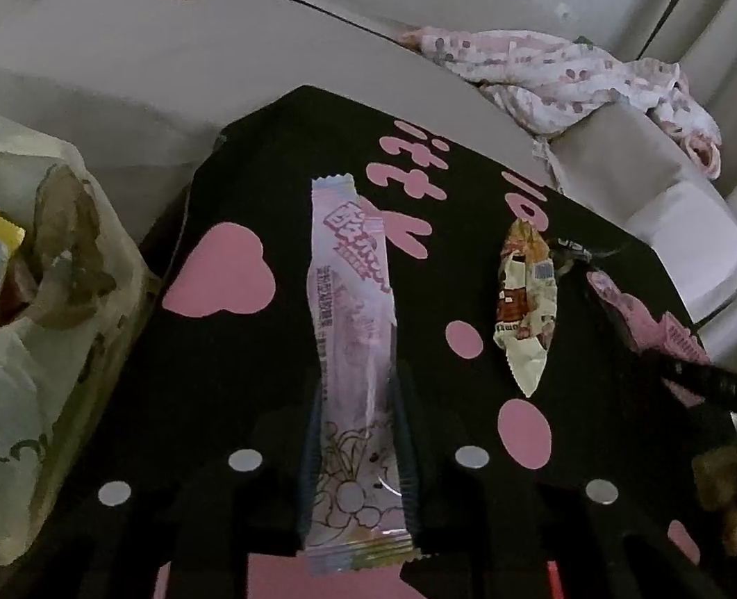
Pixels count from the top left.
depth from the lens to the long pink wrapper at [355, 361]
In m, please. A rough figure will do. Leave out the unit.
0.12
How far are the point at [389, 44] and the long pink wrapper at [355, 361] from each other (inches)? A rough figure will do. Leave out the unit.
34
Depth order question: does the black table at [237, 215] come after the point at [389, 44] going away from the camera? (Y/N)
N
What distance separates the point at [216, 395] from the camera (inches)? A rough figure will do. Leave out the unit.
7
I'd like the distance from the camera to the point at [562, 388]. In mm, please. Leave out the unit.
263
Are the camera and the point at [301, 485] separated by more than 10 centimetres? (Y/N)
N
